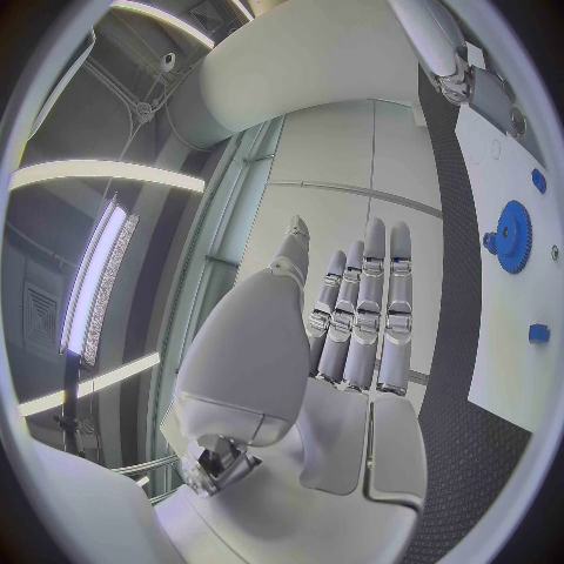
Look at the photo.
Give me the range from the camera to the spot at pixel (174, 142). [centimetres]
132.6 centimetres.
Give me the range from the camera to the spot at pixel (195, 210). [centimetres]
154.0 centimetres.
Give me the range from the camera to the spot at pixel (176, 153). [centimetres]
139.3 centimetres.
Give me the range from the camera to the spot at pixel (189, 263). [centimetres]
167.4 centimetres.
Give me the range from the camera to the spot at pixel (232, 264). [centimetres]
174.5 centimetres.
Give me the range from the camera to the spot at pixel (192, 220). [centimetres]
153.7 centimetres.
